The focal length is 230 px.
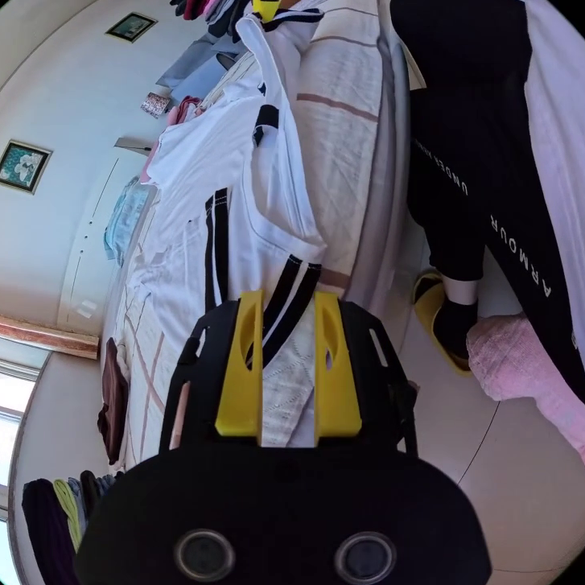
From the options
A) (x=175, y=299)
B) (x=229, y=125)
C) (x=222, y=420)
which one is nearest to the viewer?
(x=222, y=420)

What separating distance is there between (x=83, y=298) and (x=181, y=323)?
2.445 metres

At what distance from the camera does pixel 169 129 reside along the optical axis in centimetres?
55.6

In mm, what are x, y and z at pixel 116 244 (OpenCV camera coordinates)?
(-1480, -419, 1528)

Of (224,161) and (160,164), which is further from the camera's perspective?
(160,164)

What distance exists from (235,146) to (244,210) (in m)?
0.134

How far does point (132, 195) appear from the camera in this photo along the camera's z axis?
1535 millimetres

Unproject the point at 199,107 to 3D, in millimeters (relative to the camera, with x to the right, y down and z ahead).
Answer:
(-313, -653, 594)

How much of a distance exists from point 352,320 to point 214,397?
0.067 meters

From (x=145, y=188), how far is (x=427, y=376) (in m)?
2.210

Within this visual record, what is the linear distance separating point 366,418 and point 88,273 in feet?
8.609

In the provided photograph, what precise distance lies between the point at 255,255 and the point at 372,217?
5.01 inches

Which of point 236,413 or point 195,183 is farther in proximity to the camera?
point 195,183

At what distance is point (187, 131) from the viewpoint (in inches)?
19.43

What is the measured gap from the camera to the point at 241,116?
0.292 meters

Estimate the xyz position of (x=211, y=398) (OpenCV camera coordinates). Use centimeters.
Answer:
(-2.7, 3.5, 6.7)

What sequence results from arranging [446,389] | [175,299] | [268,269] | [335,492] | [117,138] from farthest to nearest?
[117,138]
[446,389]
[175,299]
[268,269]
[335,492]

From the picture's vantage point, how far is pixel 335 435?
0.061 metres

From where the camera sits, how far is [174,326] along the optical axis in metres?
0.232

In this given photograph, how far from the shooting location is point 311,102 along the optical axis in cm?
21.5

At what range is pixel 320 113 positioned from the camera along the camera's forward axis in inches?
8.41

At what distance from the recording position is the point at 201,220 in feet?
0.839

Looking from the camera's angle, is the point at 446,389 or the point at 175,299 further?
the point at 446,389
